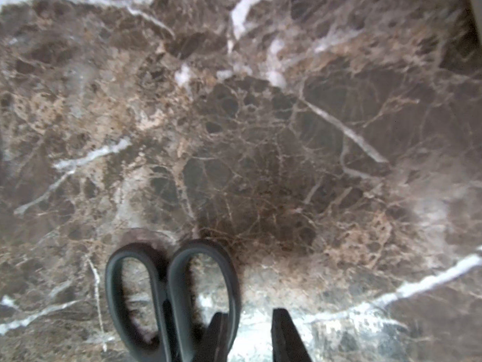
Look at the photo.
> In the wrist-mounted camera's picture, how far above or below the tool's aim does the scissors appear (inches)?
down: 1.5 inches
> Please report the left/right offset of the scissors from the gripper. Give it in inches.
left: 1.7 inches
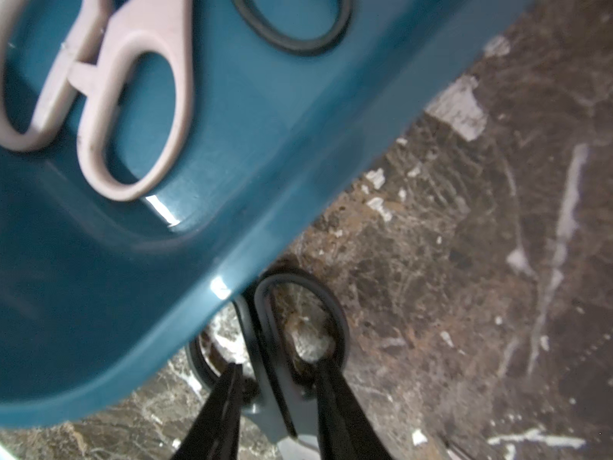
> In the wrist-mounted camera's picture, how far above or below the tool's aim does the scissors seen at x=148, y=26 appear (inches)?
up: 4.1 inches
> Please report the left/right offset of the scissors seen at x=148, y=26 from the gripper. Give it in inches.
left: 1.6 inches
